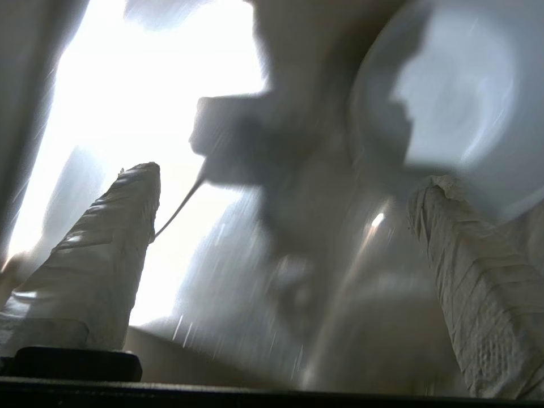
the white bowl at x=489, y=108 ↔ the spot at pixel x=455, y=128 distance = 2.0 cm.
sensor-to-white bowl at x=489, y=108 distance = 21.3 cm.
depth reading for the spot at pixel x=237, y=220 = 23.9 cm.
the spot at pixel x=237, y=220 to the spot at pixel x=389, y=100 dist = 11.7 cm.
depth reading for the spot at pixel x=225, y=283 = 23.8 cm.
the spot at pixel x=292, y=205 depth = 24.3 cm.
sensor-to-spot at pixel x=389, y=100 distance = 21.2 cm.
depth to the spot at pixel x=269, y=230 = 23.7 cm.
